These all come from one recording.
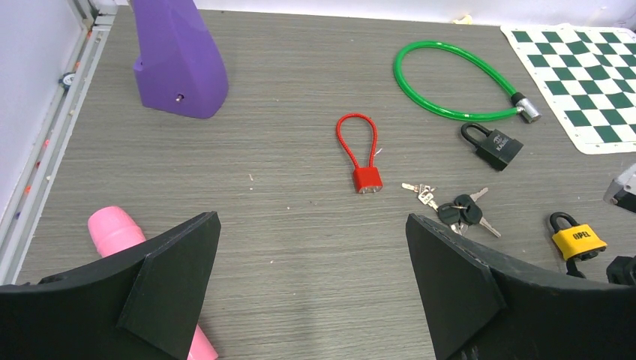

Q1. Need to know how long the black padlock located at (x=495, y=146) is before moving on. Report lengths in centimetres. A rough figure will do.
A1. 9 centimetres

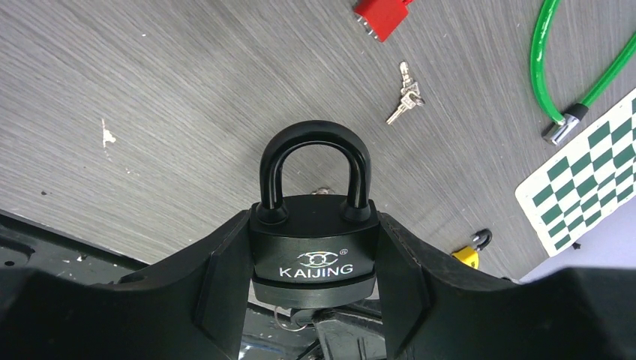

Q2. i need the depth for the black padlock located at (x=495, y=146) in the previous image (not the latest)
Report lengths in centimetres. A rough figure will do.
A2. 48 centimetres

